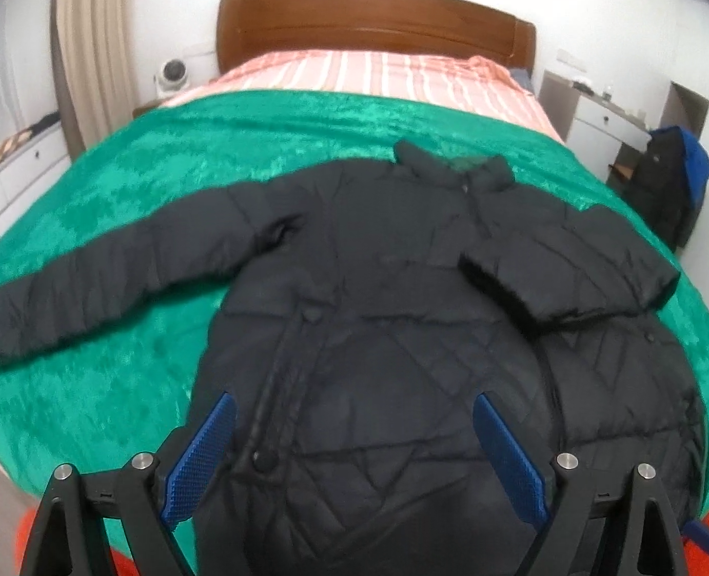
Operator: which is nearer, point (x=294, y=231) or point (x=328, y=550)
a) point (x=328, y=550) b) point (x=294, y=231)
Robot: a
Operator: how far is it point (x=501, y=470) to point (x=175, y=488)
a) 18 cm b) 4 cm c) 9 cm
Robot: c
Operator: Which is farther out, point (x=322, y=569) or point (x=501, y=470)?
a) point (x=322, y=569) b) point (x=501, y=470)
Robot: a
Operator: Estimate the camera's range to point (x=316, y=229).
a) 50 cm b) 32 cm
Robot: b
